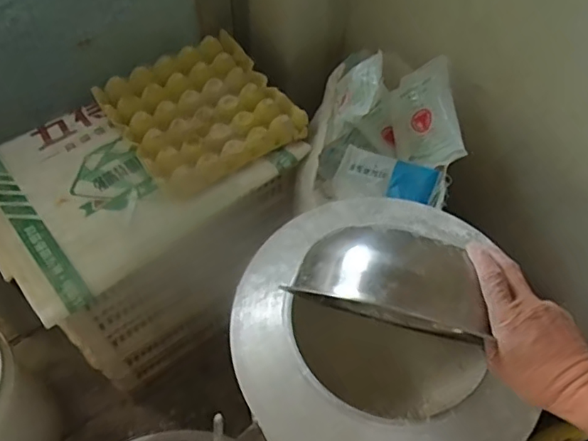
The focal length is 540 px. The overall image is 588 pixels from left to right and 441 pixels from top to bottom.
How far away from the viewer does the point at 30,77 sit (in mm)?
952

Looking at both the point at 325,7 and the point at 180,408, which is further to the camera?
the point at 180,408

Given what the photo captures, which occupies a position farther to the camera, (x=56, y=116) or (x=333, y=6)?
(x=333, y=6)

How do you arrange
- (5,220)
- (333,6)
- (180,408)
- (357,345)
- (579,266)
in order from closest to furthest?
(357,345)
(5,220)
(579,266)
(333,6)
(180,408)

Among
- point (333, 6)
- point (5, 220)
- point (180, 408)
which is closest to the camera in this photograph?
point (5, 220)

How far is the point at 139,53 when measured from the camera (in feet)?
3.402

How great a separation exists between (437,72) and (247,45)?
0.441 m

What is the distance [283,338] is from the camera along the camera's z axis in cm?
59.4

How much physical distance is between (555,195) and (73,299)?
32.06 inches

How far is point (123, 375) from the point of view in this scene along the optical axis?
3.763 ft

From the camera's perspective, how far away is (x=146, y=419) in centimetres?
127.6

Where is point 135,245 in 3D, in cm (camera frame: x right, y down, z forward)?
(-25.1, 4.0, 85.7)

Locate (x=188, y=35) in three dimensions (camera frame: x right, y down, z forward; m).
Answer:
(-0.206, -0.362, 1.057)

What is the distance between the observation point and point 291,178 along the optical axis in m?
1.002

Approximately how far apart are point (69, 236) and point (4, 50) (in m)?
0.341

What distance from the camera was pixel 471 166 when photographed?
104.4 centimetres

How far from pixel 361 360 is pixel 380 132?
16.33 inches

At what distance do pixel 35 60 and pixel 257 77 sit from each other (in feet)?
1.284

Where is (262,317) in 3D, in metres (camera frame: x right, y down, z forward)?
(-0.036, 0.111, 0.620)

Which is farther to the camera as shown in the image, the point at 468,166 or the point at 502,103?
the point at 468,166

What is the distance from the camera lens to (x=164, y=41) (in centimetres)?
104.6

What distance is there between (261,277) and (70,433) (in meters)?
0.951

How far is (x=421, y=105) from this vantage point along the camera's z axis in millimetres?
922
